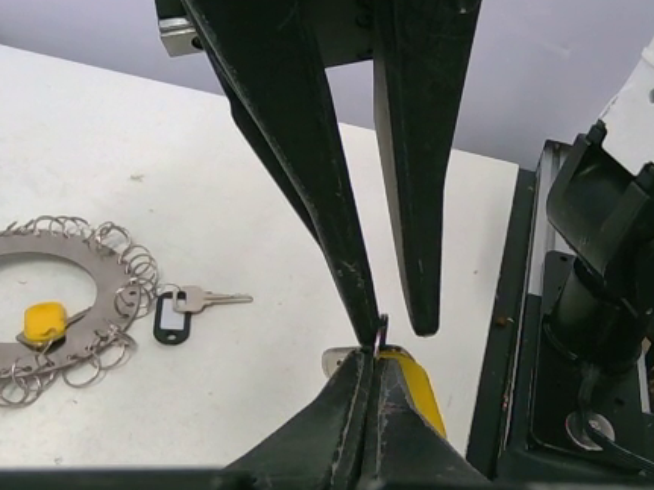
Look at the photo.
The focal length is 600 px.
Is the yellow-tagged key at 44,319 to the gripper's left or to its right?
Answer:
left
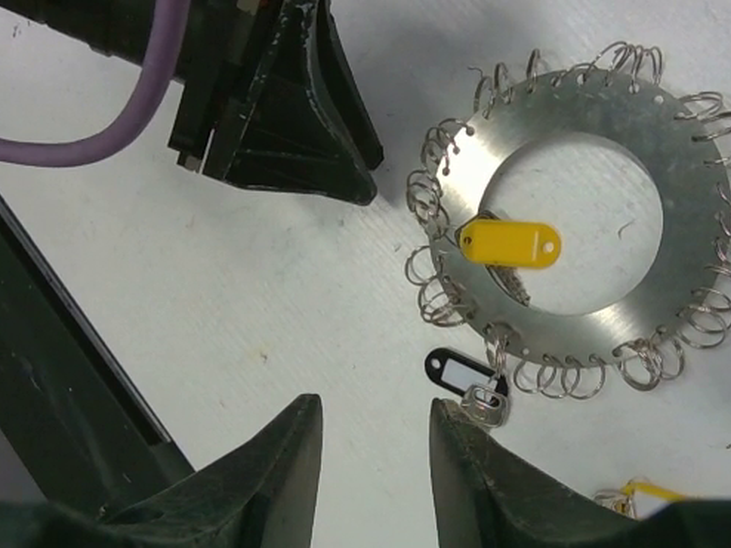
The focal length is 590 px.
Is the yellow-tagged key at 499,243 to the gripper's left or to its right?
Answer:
right
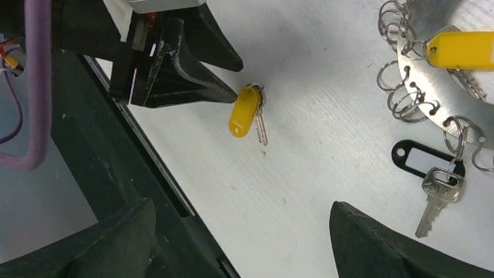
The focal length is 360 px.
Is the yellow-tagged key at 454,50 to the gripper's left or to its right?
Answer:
right
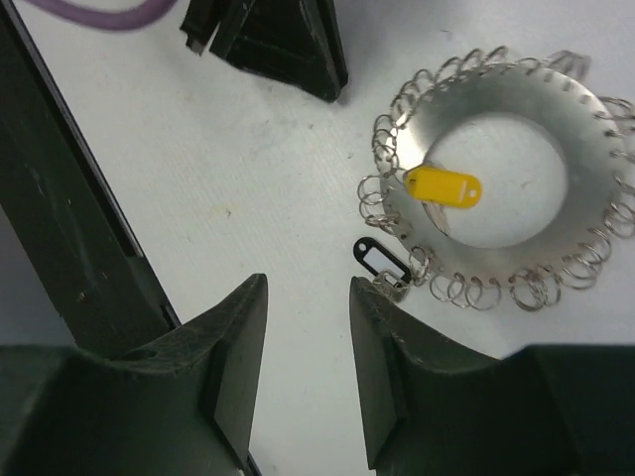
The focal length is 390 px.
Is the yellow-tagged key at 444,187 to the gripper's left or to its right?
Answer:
right
